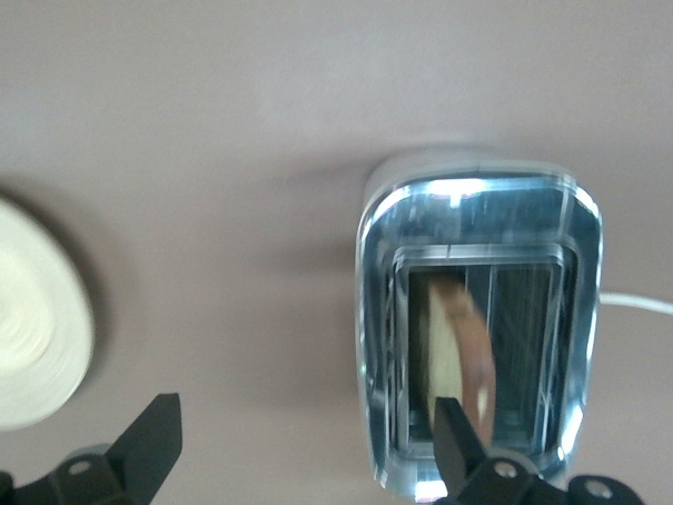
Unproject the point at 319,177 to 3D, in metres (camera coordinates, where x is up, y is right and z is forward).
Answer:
(0.077, -0.017, 0.442)

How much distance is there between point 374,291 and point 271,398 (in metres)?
0.307

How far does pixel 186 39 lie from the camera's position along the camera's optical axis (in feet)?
1.359

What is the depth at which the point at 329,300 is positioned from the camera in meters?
0.482

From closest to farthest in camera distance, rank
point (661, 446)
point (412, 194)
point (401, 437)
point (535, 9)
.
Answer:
1. point (412, 194)
2. point (401, 437)
3. point (535, 9)
4. point (661, 446)

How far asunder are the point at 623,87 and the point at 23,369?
73.0 cm

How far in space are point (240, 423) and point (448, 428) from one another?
0.469m

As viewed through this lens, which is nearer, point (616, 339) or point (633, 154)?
point (633, 154)

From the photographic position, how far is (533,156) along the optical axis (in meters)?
0.418

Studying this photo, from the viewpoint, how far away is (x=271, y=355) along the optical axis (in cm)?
50.9

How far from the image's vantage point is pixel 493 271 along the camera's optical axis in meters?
0.270

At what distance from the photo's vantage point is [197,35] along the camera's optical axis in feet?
1.352

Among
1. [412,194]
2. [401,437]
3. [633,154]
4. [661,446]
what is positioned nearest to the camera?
[412,194]

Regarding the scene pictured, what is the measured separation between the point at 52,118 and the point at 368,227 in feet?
1.262

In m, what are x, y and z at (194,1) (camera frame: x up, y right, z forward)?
(0.238, -0.135, 0.404)

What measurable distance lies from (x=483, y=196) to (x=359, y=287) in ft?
0.317

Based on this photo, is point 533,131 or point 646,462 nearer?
point 533,131

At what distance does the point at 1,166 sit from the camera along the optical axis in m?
0.469

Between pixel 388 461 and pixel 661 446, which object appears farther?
pixel 661 446

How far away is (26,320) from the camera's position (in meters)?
0.515

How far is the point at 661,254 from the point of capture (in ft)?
1.425

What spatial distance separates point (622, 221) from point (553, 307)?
225 millimetres

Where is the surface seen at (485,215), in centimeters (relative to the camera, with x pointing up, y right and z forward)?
(2.2, 9.0, 25.8)
